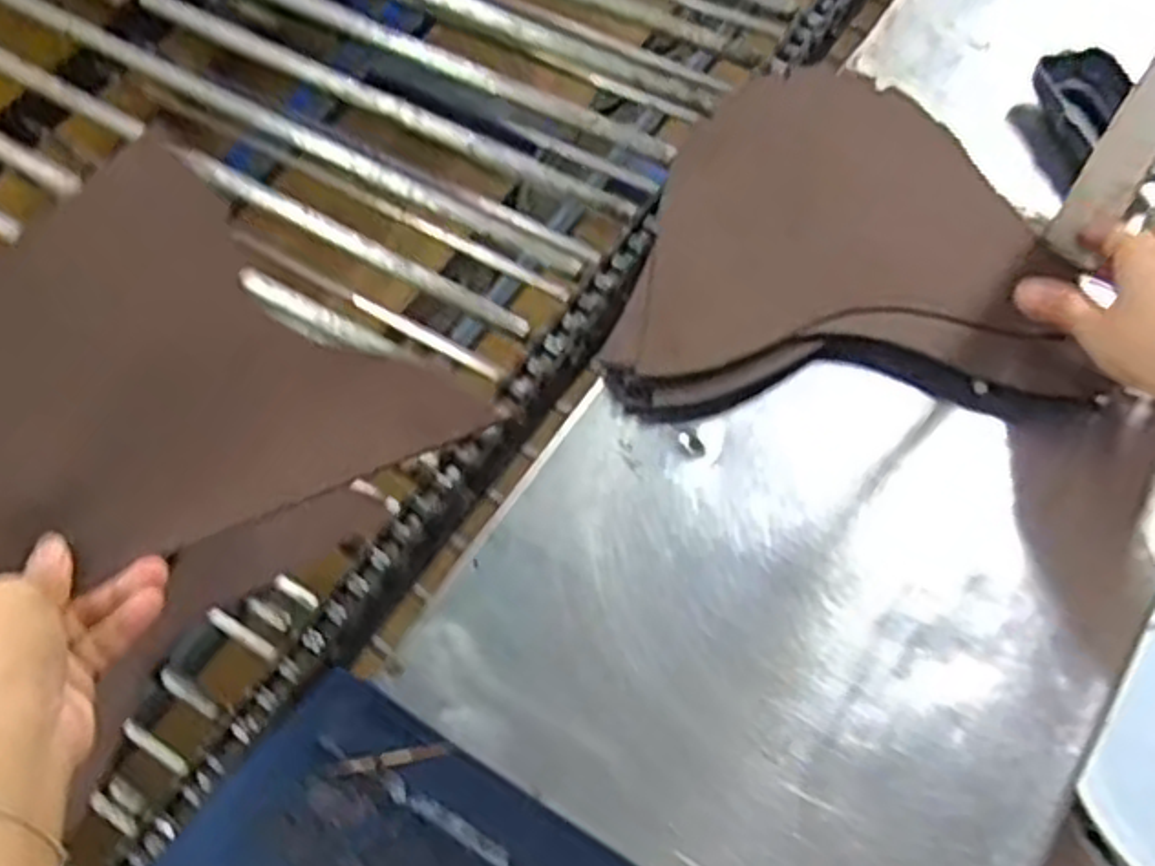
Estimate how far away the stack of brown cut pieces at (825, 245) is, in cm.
60.9
